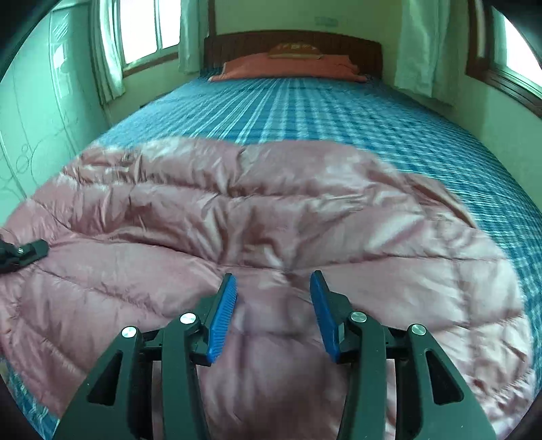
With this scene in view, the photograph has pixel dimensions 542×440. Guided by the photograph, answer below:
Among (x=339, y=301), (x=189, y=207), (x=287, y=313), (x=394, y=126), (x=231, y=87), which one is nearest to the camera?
(x=339, y=301)

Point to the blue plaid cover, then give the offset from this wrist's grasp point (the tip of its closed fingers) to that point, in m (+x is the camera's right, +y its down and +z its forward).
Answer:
(339, 112), offset (0.174, -0.330, 0.331)

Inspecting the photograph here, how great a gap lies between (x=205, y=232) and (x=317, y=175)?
0.108 metres

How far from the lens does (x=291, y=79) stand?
0.886 metres

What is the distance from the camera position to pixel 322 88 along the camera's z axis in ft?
2.315

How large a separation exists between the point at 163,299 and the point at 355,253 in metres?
0.127

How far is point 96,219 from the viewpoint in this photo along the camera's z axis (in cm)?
15.0

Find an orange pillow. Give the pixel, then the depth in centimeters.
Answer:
(288,68), 100.3 centimeters

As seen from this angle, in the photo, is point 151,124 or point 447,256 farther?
point 151,124

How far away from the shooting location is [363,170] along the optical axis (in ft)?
0.635

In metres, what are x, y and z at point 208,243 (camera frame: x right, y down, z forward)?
(-0.046, 0.013, 0.146)

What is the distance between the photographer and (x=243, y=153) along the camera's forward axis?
20.3 centimetres

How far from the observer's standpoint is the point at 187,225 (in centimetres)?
15.0

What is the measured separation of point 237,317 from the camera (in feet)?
0.356

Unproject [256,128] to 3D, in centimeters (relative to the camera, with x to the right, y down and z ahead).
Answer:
(-3.0, -19.3, 38.0)

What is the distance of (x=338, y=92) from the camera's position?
663 millimetres

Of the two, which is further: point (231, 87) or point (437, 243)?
point (231, 87)

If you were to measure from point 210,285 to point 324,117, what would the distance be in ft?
1.466

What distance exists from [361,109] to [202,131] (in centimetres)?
44.8

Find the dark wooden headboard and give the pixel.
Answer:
(295,42)
